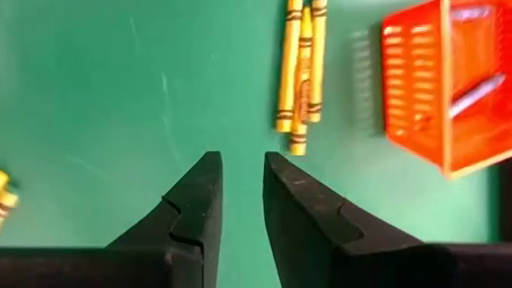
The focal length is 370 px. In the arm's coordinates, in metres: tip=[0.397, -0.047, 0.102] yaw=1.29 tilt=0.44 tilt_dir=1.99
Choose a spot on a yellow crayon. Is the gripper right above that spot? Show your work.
Yellow crayon: at (285, 107)
Going straight down, the gripper lands at: (170, 128)
Offset right in the image ≈ 0.073 m
Offset up in the image ≈ 0.010 m
Image right, in the arm's axes = (cos(yaw), sin(yaw)) = (cos(1.29), sin(1.29)) = (0.277, 0.961)
Image up, in the arm's axes = (-sin(yaw), cos(yaw)) = (-0.961, 0.277)
Move = offset right × image right + offset up × image up = 0.073 × (0.277, 0.961) + 0.010 × (-0.961, 0.277) = (0.011, 0.073) m
Target = tip + move = (0.397, -0.047) + (0.011, 0.073) = (0.408, 0.026) m
Length of the move = √(0.011² + 0.073²) = 0.074 m
Lined up (within 0.02 m)? 0.074 ≥ 0.02, so no
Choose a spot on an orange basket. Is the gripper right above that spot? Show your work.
Orange basket: at (488, 34)
Going straight down, the gripper lands at: (170, 128)
Offset right in the image ≈ 0.272 m
Offset up in the image ≈ 0.065 m
Image right, in the arm's axes = (cos(yaw), sin(yaw)) = (cos(1.29), sin(1.29)) = (0.277, 0.961)
Image up, in the arm's axes = (-sin(yaw), cos(yaw)) = (-0.961, 0.277)
Move = offset right × image right + offset up × image up = 0.272 × (0.277, 0.961) + 0.065 × (-0.961, 0.277) = (0.013, 0.279) m
Target = tip + move = (0.397, -0.047) + (0.013, 0.279) = (0.410, 0.232) m
Length of the move = √(0.013² + 0.279²) = 0.279 m
Lined up (within 0.02 m)? 0.279 ≥ 0.02, so no
